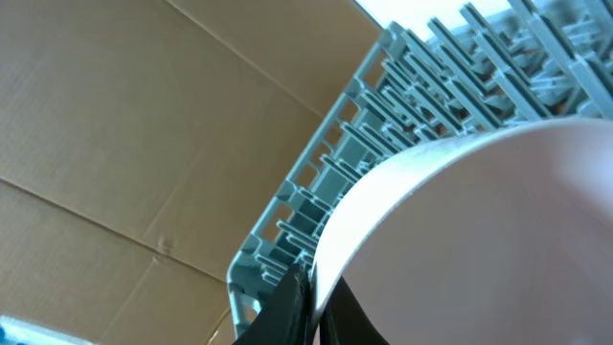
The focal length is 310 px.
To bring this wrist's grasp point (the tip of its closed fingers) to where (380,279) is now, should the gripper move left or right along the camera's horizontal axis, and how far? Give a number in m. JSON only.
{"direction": "right", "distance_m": 0.028}

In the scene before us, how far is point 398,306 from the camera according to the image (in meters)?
0.123

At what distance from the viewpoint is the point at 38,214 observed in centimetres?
49.2

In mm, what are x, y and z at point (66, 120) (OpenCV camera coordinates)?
(-381, -83, 485)

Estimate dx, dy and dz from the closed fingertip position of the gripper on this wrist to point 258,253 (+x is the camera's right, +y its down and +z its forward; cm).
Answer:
(-7.3, 8.4, 36.1)

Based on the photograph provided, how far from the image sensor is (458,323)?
0.422ft

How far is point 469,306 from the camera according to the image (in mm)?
128

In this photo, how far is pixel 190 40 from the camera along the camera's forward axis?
521 millimetres

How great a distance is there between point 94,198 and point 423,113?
1.757ft

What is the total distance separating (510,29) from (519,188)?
1.171ft

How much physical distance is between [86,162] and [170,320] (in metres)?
0.325

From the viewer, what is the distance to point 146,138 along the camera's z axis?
0.525 metres

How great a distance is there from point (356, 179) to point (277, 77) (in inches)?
10.06

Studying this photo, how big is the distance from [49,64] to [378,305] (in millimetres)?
586

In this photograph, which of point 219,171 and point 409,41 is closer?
point 409,41

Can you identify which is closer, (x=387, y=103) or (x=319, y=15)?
(x=387, y=103)

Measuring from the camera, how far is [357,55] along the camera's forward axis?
0.617 m

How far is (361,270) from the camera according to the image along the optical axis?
0.115 metres

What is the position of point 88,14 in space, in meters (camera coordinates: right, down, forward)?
(-0.338, -0.243, 0.473)

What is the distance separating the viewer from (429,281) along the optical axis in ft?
0.403

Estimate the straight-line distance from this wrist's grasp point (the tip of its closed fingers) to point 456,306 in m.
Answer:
0.073

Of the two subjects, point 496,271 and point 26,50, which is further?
point 26,50

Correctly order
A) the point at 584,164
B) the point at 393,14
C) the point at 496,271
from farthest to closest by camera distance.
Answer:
the point at 393,14
the point at 496,271
the point at 584,164

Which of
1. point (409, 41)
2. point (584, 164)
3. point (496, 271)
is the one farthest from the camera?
point (409, 41)

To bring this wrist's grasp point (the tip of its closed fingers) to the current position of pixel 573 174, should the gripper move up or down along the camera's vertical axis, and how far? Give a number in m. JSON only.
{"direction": "up", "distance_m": 0.033}

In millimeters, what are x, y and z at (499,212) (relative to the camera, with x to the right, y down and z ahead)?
(71, 15, 115)

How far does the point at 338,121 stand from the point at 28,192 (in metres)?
0.499
